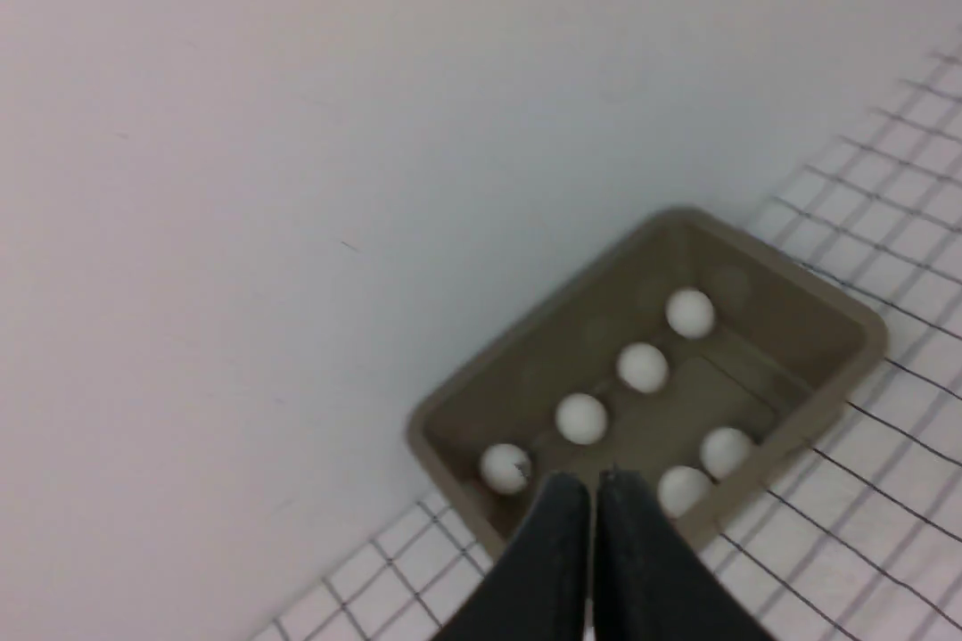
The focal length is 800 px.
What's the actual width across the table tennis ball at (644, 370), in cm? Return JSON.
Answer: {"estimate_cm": 4.1}
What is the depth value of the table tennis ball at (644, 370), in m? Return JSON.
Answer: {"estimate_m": 0.628}
